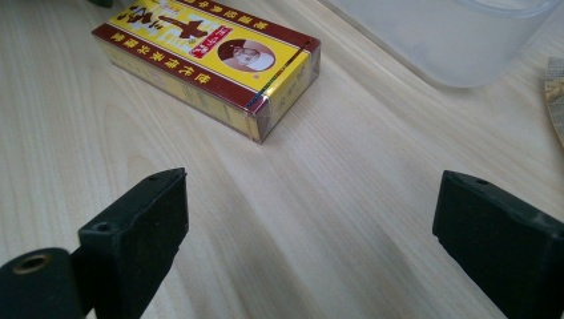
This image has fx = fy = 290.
Estimate the true distance between the bin near (454, 40) and the box near (206, 56). Measure in inches. Tell me briefly.
Roughly 4.7 inches in a straight line.
how far away is point (158, 210) from point (161, 120)
Measure in inches. Tell me briefly.
Close to 4.0 inches.
camera to the box near (206, 56) distance pls
Measure in inches. Tell me briefly.
5.8 inches.
Camera-wise, the bin near (454, 40) or point (391, 27), which is closer? Tell me briefly.
The bin near (454, 40) is closest.
is point (551, 185) further away than 2 inches from cam
Yes or no?
yes
Say the depth of point (173, 282). Measure in inches. Tell me briefly.
About 4.6 inches.
Is point (411, 230) at a shallower depth than point (158, 210)? Yes or no?
no
